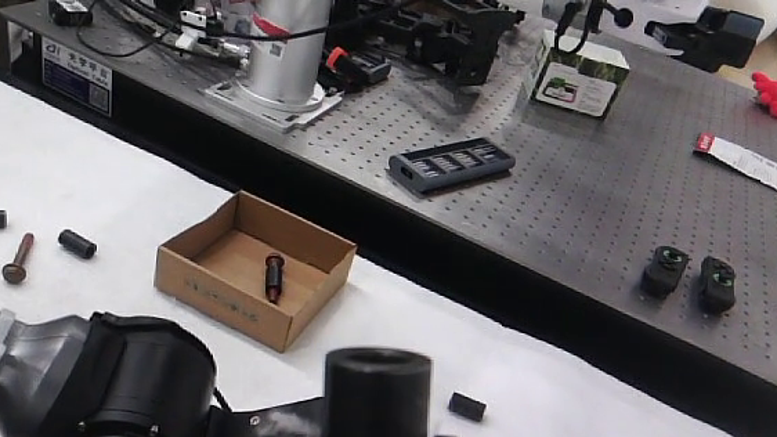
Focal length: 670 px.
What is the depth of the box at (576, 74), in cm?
111.7
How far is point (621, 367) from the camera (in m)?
0.79
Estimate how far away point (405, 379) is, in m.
0.11
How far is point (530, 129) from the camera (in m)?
1.08
